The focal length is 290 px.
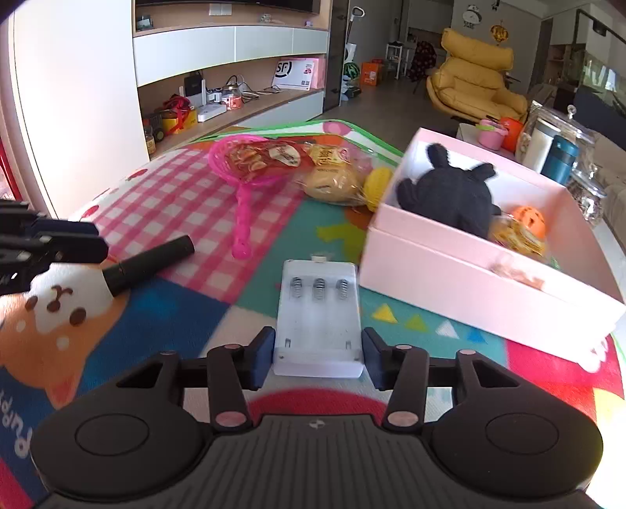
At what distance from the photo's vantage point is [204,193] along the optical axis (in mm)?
279

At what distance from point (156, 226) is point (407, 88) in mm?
4577

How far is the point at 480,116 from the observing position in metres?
1.497

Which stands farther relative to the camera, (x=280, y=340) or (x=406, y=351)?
(x=280, y=340)

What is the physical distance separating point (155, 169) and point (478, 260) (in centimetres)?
35.4

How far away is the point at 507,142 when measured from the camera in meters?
0.866

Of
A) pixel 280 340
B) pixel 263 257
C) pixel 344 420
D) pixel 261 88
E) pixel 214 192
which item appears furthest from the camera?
pixel 261 88

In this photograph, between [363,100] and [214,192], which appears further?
[363,100]

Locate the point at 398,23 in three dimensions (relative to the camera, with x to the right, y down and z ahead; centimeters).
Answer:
(158.8, -467.6, 407.5)

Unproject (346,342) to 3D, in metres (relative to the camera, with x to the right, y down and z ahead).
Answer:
(0.013, 0.034, 0.124)

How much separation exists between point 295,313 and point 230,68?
1.923m

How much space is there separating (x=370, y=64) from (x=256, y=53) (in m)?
3.182

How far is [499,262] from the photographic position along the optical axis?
14.6 cm

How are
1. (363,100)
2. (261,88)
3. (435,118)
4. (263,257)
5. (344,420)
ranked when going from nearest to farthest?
(344,420) → (263,257) → (261,88) → (435,118) → (363,100)

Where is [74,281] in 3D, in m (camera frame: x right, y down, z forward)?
(-0.202, 0.015, 0.181)

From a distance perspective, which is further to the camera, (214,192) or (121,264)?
(214,192)

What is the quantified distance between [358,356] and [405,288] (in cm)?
8.5

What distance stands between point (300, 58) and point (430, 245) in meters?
2.236

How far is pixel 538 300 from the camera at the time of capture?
0.475ft

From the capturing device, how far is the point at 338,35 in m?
1.937

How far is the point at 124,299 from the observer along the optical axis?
0.180 m

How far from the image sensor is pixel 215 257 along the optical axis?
218 millimetres

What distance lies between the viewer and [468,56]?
169.5 cm
